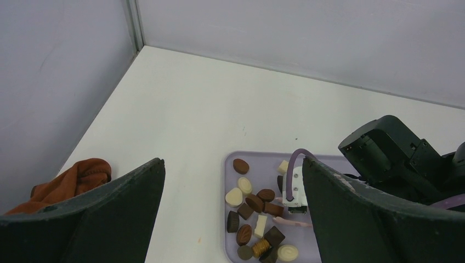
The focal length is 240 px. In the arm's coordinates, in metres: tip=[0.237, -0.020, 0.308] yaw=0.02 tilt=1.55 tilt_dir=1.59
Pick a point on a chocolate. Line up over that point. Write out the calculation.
Chocolate: at (233, 216)
Spot straight below the gripper: (211, 256)
Offset right in the picture ~ 0.034 m
Offset up in the picture ~ 0.061 m
Picture right, in the arm's axes = (cos(yaw), sin(yaw)) = (cos(0.02), sin(0.02)) = (1.000, 0.020)
Picture up, in the arm's axes = (-sin(yaw), cos(yaw)) = (-0.020, 1.000)
Move = offset right * picture right + offset up * picture up = 0.034 * (1.000, 0.020) + 0.061 * (-0.020, 1.000) = (0.033, 0.062) m
Target = tip + move = (0.237, -0.020) + (0.033, 0.062) = (0.270, 0.042) m
Distance to move = sqrt(0.033**2 + 0.062**2) = 0.070 m
Lined up before the move (within 0.02 m)? 0.070 >= 0.02, so no
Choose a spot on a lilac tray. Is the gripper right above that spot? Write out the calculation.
Lilac tray: at (264, 161)
Spot straight below the gripper: (211, 256)
Offset right in the picture ~ 0.102 m
Offset up in the picture ~ 0.185 m
Picture right, in the arm's axes = (cos(yaw), sin(yaw)) = (cos(0.02), sin(0.02)) = (1.000, 0.020)
Picture up, in the arm's axes = (-sin(yaw), cos(yaw)) = (-0.020, 1.000)
Move = offset right * picture right + offset up * picture up = 0.102 * (1.000, 0.020) + 0.185 * (-0.020, 1.000) = (0.098, 0.187) m
Target = tip + move = (0.237, -0.020) + (0.098, 0.187) = (0.335, 0.167) m
Distance to move = sqrt(0.098**2 + 0.187**2) = 0.211 m
Lined up (within 0.02 m)? 0.211 >= 0.02, so no
